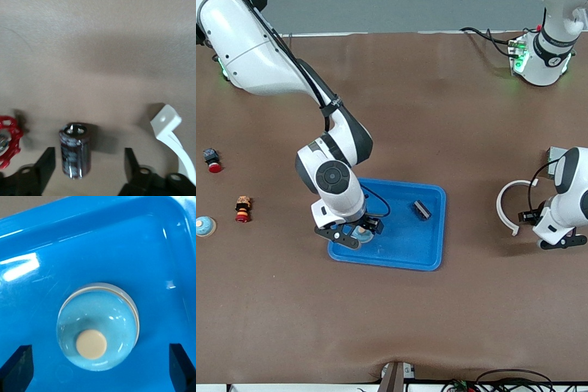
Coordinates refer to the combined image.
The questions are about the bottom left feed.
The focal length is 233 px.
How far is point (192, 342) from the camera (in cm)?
18.1
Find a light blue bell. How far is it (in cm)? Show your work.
Position in the image: (97, 328)
Endpoints: (95, 371), (101, 283)
Apparent size = √((101 − 95)² + (371 − 283)²) = 88 px
Actual size ≈ 6.2 cm
Distance = focal length × actual size / apparent size = 233 × 6.2 / 88 = 16.4 cm
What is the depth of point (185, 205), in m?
0.15
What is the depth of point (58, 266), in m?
0.19
